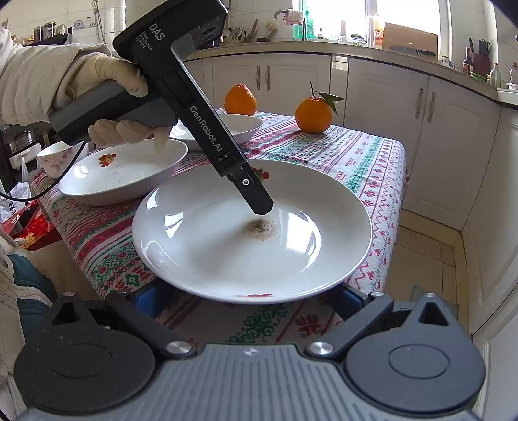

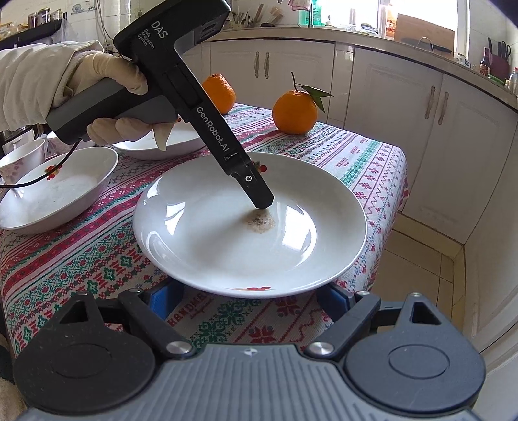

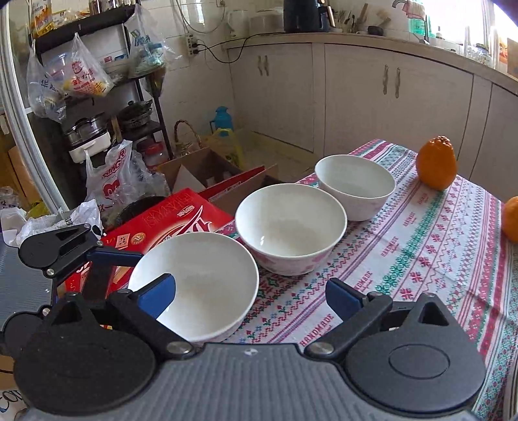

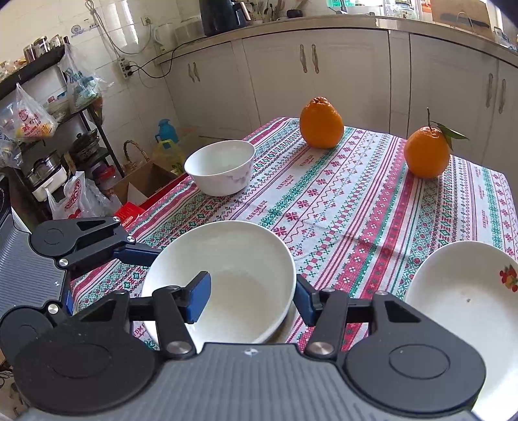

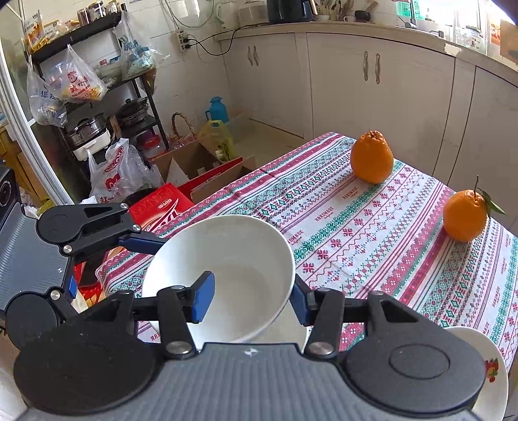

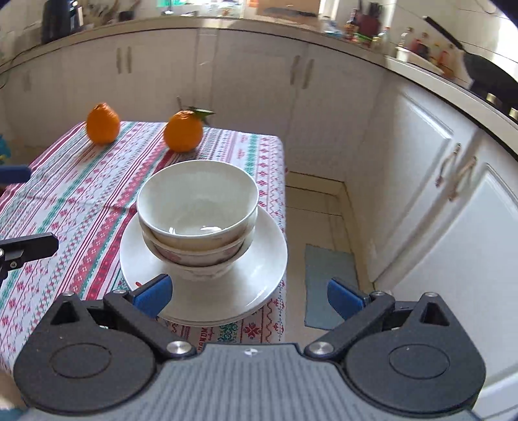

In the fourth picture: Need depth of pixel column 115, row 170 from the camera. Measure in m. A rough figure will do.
1.32 meters.
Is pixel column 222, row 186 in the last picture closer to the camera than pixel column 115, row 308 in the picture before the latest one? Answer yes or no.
No.
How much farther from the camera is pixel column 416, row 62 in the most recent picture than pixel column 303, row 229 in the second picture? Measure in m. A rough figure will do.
0.54 meters.
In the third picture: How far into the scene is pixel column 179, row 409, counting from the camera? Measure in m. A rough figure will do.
0.03 meters.
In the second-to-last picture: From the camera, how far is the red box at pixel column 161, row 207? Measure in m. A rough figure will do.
0.67 meters.
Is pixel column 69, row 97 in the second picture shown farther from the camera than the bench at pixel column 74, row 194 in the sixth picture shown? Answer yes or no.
No.
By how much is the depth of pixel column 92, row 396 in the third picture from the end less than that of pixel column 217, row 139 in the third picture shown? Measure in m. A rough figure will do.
1.24 meters.
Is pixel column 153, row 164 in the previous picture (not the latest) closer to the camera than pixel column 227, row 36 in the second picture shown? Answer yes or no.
No.
